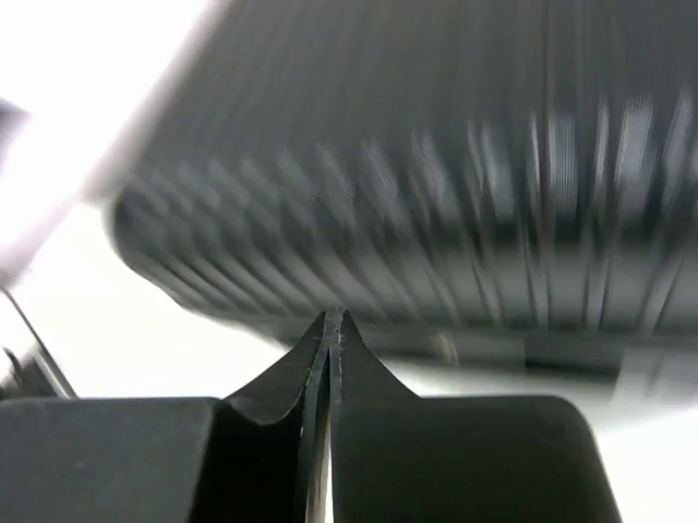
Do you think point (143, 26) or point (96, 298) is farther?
point (143, 26)

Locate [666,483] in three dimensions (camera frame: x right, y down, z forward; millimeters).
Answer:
(182, 126, 245)

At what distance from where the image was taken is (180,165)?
0.222m

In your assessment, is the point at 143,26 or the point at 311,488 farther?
the point at 143,26

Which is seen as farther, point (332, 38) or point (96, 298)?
point (96, 298)

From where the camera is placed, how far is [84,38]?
2.207ft

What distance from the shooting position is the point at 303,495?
0.063m

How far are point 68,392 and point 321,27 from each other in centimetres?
49.1

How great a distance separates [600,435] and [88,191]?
0.776 metres

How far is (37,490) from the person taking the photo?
3.0 centimetres

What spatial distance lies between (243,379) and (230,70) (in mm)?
270

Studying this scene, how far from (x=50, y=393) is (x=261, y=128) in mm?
475

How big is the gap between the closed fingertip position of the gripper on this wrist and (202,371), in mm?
325

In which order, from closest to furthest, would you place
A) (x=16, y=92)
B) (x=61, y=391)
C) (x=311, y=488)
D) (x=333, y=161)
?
(x=311, y=488)
(x=333, y=161)
(x=61, y=391)
(x=16, y=92)

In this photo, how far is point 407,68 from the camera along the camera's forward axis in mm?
189

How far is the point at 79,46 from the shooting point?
2.200 feet

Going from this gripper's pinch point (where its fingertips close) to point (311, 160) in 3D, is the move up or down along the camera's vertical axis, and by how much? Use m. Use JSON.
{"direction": "up", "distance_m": 0.064}

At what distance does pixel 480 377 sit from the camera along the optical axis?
30.4 cm

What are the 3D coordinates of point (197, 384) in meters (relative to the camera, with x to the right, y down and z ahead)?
(-0.151, 0.118, 0.423)

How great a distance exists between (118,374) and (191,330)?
0.104 metres

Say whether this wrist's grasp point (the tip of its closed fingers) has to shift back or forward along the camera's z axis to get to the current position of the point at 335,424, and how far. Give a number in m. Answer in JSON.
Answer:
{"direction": "back", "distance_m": 0.116}

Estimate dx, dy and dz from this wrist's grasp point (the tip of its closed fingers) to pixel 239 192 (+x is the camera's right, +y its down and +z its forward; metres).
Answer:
(-0.048, -0.053, 0.055)

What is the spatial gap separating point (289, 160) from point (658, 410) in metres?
0.265

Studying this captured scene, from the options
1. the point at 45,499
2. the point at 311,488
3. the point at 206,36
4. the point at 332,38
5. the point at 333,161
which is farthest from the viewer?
the point at 206,36

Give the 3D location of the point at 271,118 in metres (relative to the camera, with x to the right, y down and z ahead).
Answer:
(-0.039, -0.071, 0.209)

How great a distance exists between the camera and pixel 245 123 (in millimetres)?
215

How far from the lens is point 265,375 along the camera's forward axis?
0.299 ft
